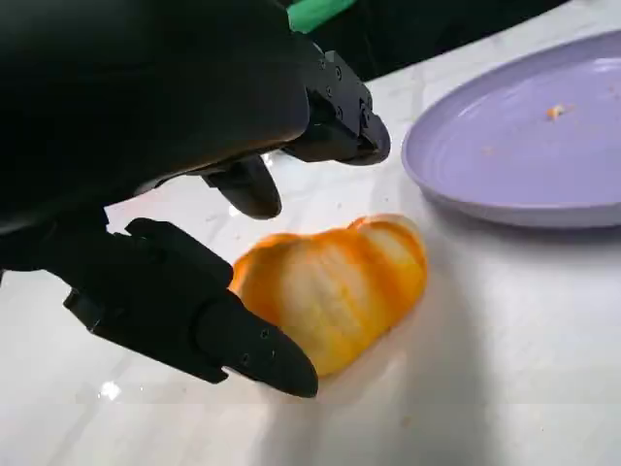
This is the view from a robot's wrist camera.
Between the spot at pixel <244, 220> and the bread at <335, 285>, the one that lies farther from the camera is the spot at pixel <244, 220>.
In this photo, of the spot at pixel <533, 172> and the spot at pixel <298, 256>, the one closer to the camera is the spot at pixel <298, 256>.
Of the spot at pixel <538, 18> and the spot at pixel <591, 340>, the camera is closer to the spot at pixel <591, 340>.
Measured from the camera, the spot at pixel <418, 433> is 13 cm away.
